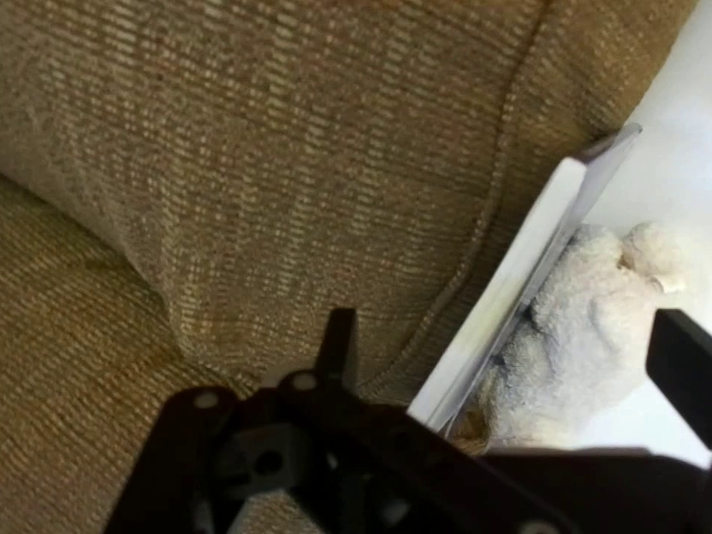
Give me the direct distance from the point at [446, 55] to the book at [500, 290]. A rough figure will do. Spell it out.
seventy-nine millimetres
Which has the larger distance to the camera, the point at [248, 305] or the book at [500, 290]?
the point at [248, 305]
Does the white plush toy at [580, 333] or the point at [577, 507] sit farther from the camera?
the white plush toy at [580, 333]
I wonder if the point at [55, 58] is further away from the camera than the point at [50, 476]. True or false?
false
